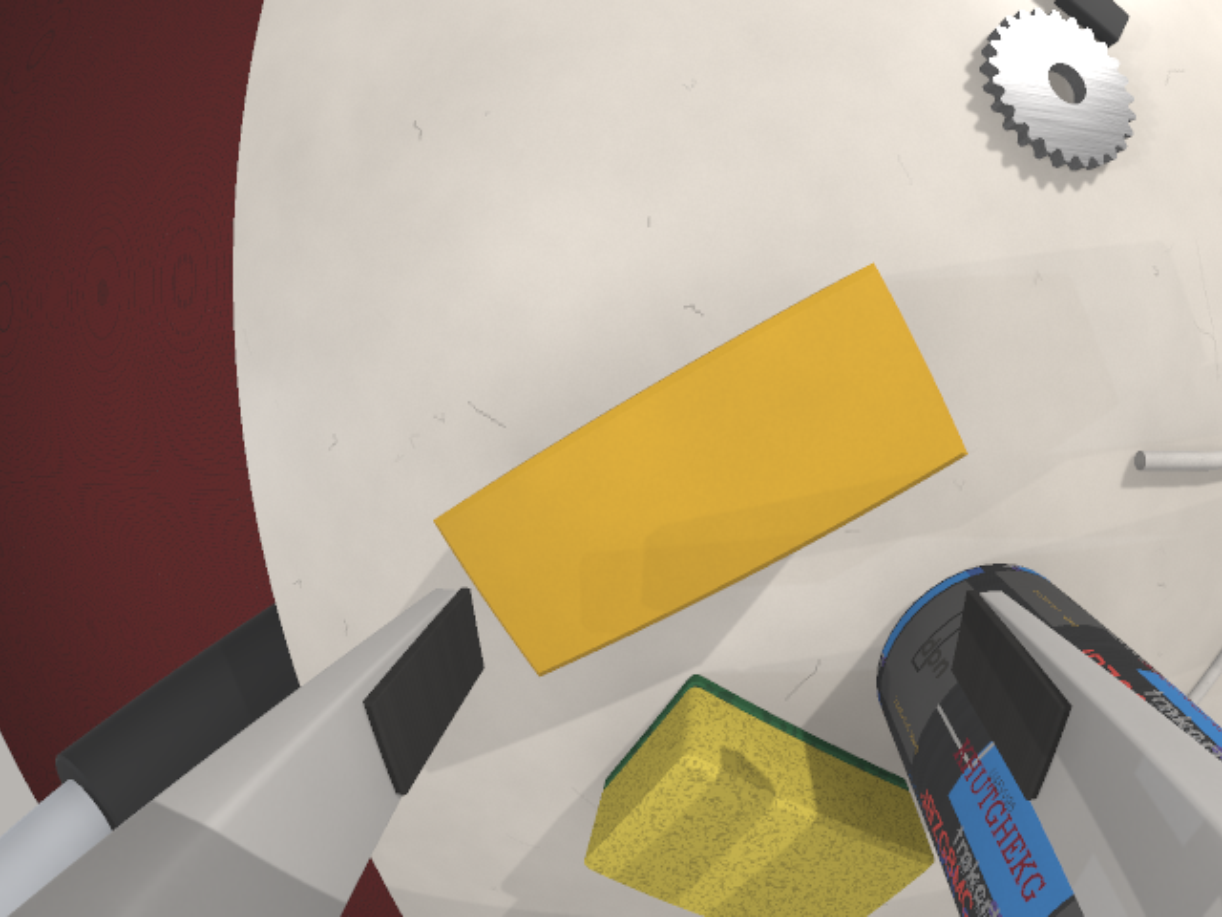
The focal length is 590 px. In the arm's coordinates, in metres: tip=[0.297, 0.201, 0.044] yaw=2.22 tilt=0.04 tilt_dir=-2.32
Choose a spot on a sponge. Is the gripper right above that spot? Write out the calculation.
Sponge: at (753, 816)
Where the gripper would land: (720, 523)
Offset right in the image ≈ 0.010 m
Offset up in the image ≈ -0.066 m
Image right, in the arm's axes = (cos(yaw), sin(yaw)) = (cos(2.22), sin(2.22)) = (-0.605, 0.797)
Image up, in the arm's axes = (-sin(yaw), cos(yaw)) = (-0.797, -0.605)
Move = offset right × image right + offset up × image up = 0.010 × (-0.605, 0.797) + (-0.066) × (-0.797, -0.605) = (0.047, 0.048) m
Target = tip + move = (0.297, 0.201) + (0.047, 0.048) = (0.344, 0.249) m
Distance to move = √(0.047² + 0.048²) = 0.067 m
Lined up (within 0.02 m)? 0.067 ≥ 0.02, so no
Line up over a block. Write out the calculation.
Block: at (707, 474)
Where the gripper would land: (720, 523)
Offset right in the image ≈ -0.002 m
Offset up in the image ≈ 0.025 m
Image right, in the arm's axes = (cos(yaw), sin(yaw)) = (cos(2.22), sin(2.22)) = (-0.605, 0.797)
Image up, in the arm's axes = (-sin(yaw), cos(yaw)) = (-0.797, -0.605)
Move = offset right × image right + offset up × image up = -0.002 × (-0.605, 0.797) + 0.025 × (-0.797, -0.605) = (-0.019, -0.017) m
Target = tip + move = (0.297, 0.201) + (-0.019, -0.017) = (0.278, 0.184) m
Distance to move = √((-0.019)² + (-0.017)²) = 0.025 m
Already lined up (within 0.02 m)? 0.025 ≥ 0.02, so no
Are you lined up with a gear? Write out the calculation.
Gear: at (1033, 100)
Where the gripper would land: (720, 523)
Offset right in the image ≈ 0.087 m
Offset up in the image ≈ 0.121 m
Image right, in the arm's axes = (cos(yaw), sin(yaw)) = (cos(2.22), sin(2.22)) = (-0.605, 0.797)
Image up, in the arm's axes = (-sin(yaw), cos(yaw)) = (-0.797, -0.605)
Move = offset right × image right + offset up × image up = 0.087 × (-0.605, 0.797) + 0.121 × (-0.797, -0.605) = (-0.149, -0.004) m
Target = tip + move = (0.297, 0.201) + (-0.149, -0.004) = (0.148, 0.197) m
Distance to move = √((-0.149)² + (-0.004)²) = 0.149 m
Lined up (within 0.02 m)? 0.149 ≥ 0.02, so no
